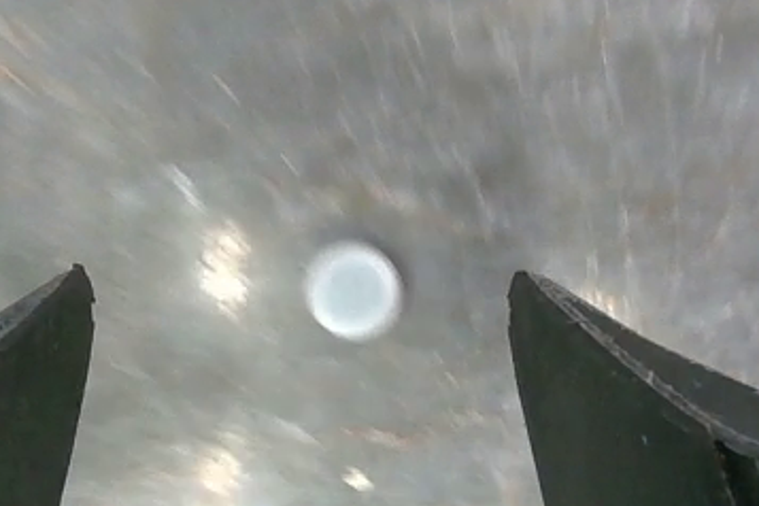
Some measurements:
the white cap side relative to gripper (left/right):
right
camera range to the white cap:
295 millimetres
